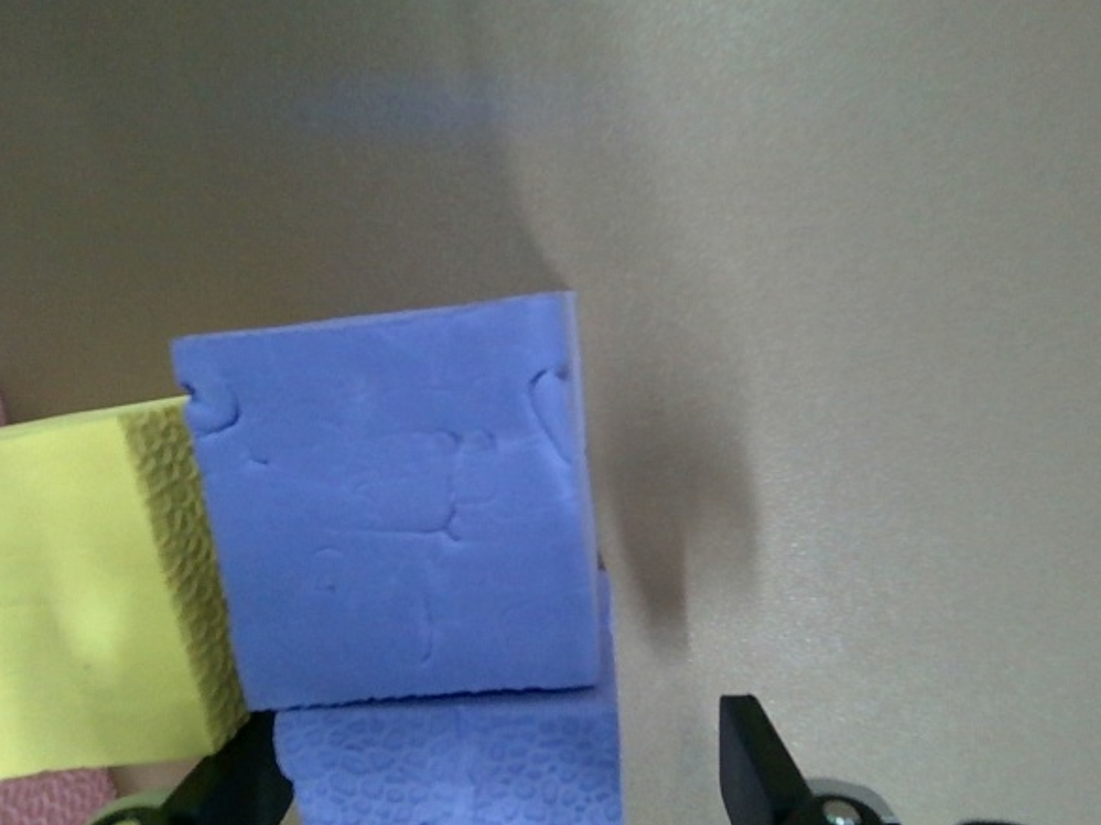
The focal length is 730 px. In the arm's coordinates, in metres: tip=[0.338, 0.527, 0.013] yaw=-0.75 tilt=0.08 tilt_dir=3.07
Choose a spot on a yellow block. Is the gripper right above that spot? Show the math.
Yellow block: pixel (74, 594)
Going straight down, the gripper lands at: (506, 709)
Offset right in the picture ≈ -0.062 m
Offset up in the picture ≈ 0.045 m
Picture right, in the arm's axes = (cos(yaw), sin(yaw)) = (cos(-0.75), sin(-0.75)) = (0.732, -0.682)
Picture up, in the arm's axes = (-sin(yaw), cos(yaw)) = (0.682, 0.732)
Move = offset right × picture right + offset up × picture up = -0.062 × (0.732, -0.682) + 0.045 × (0.682, 0.732) = (-0.015, 0.075) m
New position = tip + move = (0.338, 0.527) + (-0.015, 0.075) = (0.323, 0.602) m
Length of the move = √((-0.015)² + 0.075²) = 0.076 m
Lined up (within 0.02 m)? 0.076 ≥ 0.02, so no
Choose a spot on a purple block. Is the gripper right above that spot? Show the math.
Purple block: pixel (389, 498)
Going straight down, the gripper lands at: (506, 709)
Offset right in the picture ≈ -0.010 m
Offset up in the picture ≈ 0.060 m
Picture right, in the arm's axes = (cos(yaw), sin(yaw)) = (cos(-0.75), sin(-0.75)) = (0.732, -0.682)
Picture up, in the arm's axes = (-sin(yaw), cos(yaw)) = (0.682, 0.732)
Move = offset right × picture right + offset up × picture up = -0.010 × (0.732, -0.682) + 0.060 × (0.682, 0.732) = (0.034, 0.051) m
New position = tip + move = (0.338, 0.527) + (0.034, 0.051) = (0.372, 0.578) m
Length of the move = √(0.034² + 0.051²) = 0.061 m
Lined up (within 0.02 m)? 0.061 ≥ 0.02, so no
